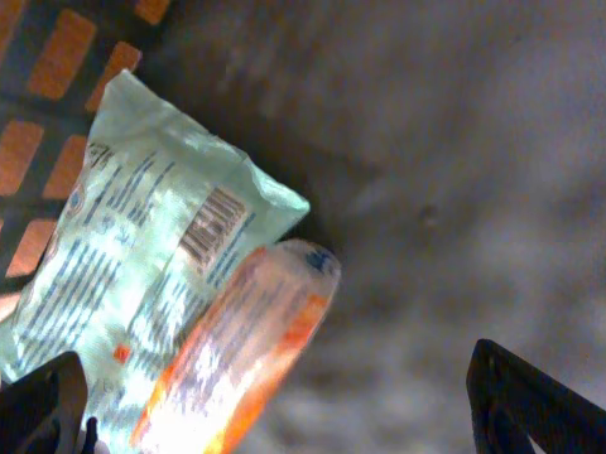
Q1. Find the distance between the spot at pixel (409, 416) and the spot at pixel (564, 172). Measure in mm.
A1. ~101 millimeters

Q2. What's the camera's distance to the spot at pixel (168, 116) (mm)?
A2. ~143 millimeters

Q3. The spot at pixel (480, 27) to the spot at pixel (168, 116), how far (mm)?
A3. ~110 millimeters

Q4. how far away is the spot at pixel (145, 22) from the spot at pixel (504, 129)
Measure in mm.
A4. ~127 millimeters

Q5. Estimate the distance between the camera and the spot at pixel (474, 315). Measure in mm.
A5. ~148 millimeters

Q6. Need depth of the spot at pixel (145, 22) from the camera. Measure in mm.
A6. ~137 millimeters

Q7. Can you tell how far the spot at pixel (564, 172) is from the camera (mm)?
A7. ~139 millimeters

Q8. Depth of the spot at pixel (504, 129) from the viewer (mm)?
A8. ~141 millimeters

